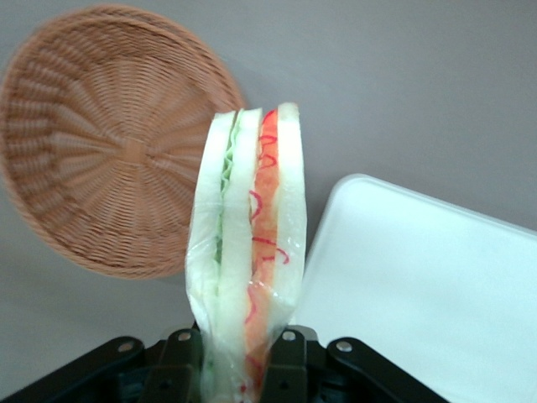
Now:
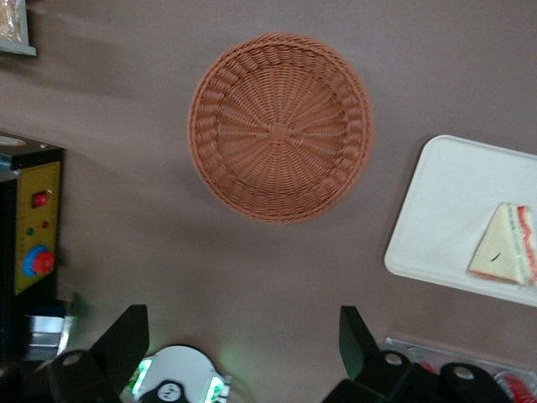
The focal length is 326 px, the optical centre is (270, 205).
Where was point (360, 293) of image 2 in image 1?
hidden
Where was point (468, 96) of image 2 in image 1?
[398, 128]
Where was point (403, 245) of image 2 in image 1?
[307, 320]
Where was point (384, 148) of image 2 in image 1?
hidden
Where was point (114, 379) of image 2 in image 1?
on the gripper
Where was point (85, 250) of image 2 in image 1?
out of view
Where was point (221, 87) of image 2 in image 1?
[53, 79]
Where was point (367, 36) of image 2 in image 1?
[263, 31]
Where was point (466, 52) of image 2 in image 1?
[396, 67]
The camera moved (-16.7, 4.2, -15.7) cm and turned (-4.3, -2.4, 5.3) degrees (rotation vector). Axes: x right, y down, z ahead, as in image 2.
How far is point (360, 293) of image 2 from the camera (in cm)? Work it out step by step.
Match in image 1: hidden, so can't triangulate
Depth ≈ 64.3 cm
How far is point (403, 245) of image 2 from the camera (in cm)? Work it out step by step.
Match in image 1: (307, 320)
Lens distortion: small
Without the rotation = (307, 320) rotated by (4.3, 2.4, -5.3) degrees = (329, 289)
Shift in x = 329 - 403 = -74 px
Pixels from centre = 329 - 270 = 59 px
Depth = (focal length · move right - pixels from centre · move ahead) / shift = (326 · (-16.7) - 59 · (-15.7)) / (-74) = (-5444.2 - (-926.3)) / (-74) = -4517.9 / (-74) = 61.1 cm
